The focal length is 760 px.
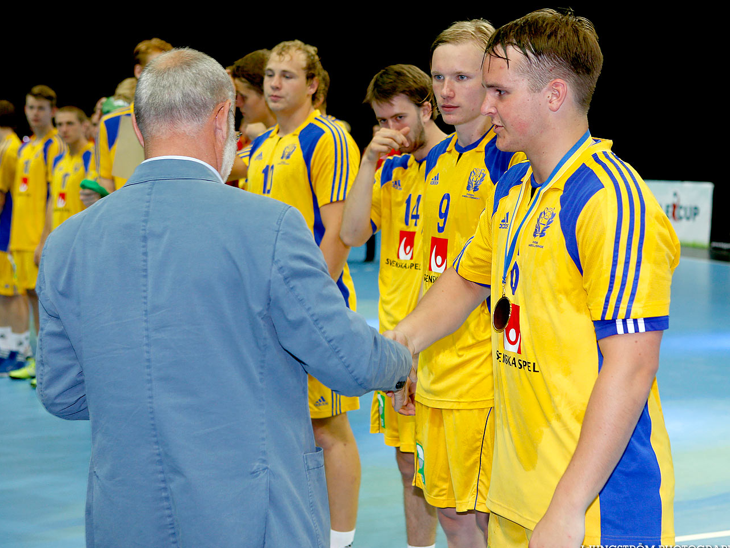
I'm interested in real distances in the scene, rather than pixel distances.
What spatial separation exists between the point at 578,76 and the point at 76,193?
5610 mm

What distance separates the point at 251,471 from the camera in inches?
58.4

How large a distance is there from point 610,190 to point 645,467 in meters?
0.58

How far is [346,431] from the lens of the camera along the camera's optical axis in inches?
136

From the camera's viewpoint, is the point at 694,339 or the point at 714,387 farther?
the point at 694,339

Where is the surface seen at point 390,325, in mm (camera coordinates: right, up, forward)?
(115, -233, 3431)

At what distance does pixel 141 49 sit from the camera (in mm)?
4198

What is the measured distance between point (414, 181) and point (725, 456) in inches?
106

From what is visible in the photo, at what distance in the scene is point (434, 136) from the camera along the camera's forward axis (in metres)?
3.31

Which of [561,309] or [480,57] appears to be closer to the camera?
[561,309]

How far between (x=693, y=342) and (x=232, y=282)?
22.6 ft

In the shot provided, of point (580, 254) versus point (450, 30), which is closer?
point (580, 254)

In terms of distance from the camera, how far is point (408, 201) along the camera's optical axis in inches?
130

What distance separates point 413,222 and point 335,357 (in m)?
1.81

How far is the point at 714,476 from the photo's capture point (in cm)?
418

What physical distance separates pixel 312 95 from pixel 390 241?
0.85 meters

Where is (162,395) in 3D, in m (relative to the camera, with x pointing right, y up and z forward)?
(-0.39, -0.24, 1.47)

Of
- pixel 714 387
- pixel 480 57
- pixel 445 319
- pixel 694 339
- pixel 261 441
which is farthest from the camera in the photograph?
pixel 694 339

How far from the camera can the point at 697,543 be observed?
3.29m

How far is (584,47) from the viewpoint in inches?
66.3

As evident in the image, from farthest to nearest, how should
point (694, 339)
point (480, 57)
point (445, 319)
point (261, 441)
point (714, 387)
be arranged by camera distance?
point (694, 339) > point (714, 387) > point (480, 57) > point (445, 319) > point (261, 441)

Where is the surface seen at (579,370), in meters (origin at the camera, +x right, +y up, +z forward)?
(0.46, -0.21, 1.62)

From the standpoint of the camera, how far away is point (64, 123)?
653 centimetres
